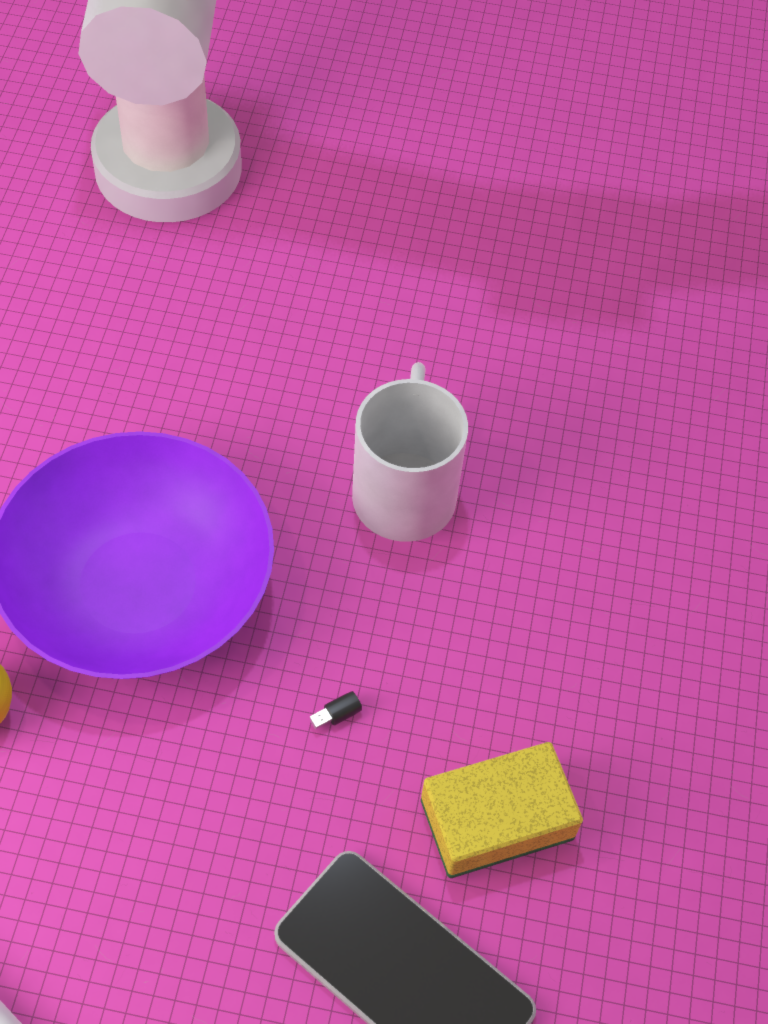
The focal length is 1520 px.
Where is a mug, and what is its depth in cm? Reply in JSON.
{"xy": [408, 440], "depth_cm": 109.4}
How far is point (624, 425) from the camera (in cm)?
113.5
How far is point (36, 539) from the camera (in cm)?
103.8
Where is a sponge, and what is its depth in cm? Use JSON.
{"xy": [500, 809], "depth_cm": 93.6}
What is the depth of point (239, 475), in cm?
103.9
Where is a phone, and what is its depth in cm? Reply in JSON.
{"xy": [393, 954], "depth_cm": 91.5}
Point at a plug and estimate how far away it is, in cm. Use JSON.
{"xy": [337, 710], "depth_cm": 99.0}
